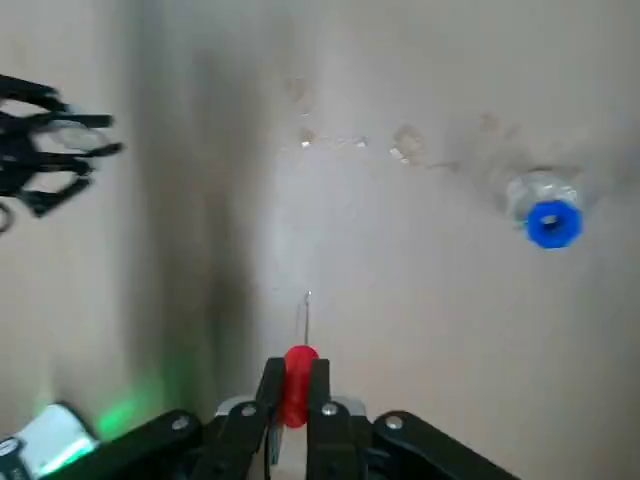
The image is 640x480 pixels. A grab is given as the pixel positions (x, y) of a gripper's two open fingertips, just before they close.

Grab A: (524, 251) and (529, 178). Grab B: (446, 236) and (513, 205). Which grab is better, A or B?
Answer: A

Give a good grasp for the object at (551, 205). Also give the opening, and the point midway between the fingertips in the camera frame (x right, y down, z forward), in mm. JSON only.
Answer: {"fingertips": [[511, 231], [589, 198]], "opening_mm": 58, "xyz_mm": [177, -20, 300]}

